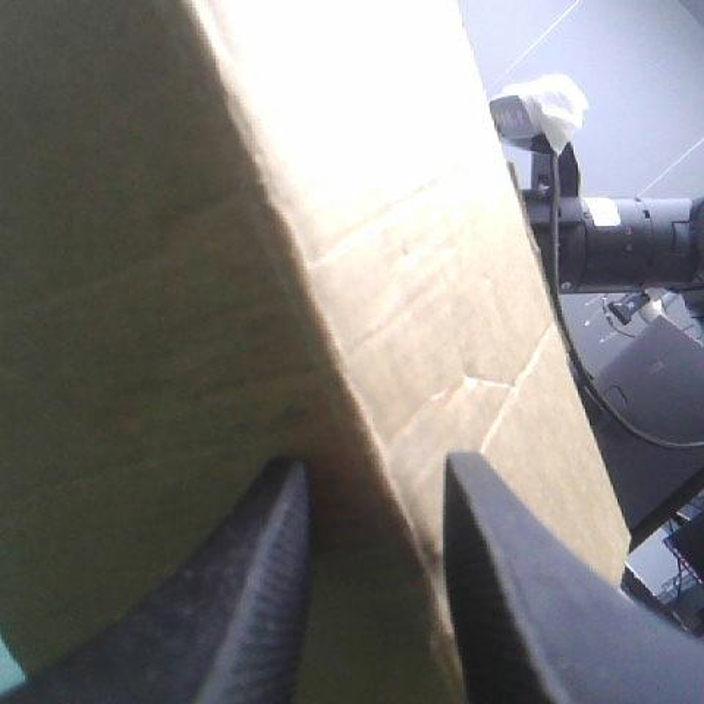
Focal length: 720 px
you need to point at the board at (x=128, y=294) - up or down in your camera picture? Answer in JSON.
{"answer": "up"}
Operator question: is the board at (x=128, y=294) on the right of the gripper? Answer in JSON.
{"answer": false}
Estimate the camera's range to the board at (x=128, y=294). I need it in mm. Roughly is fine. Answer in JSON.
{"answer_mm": 113}
